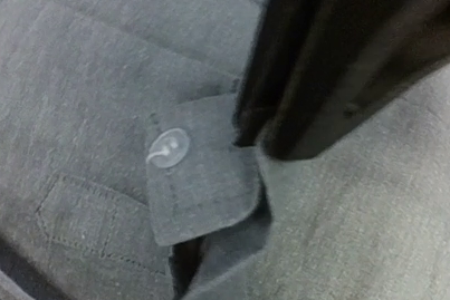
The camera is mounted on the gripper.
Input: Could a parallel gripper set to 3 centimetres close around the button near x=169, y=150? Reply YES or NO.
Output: YES
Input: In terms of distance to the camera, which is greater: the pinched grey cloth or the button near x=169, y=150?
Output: I think the pinched grey cloth.
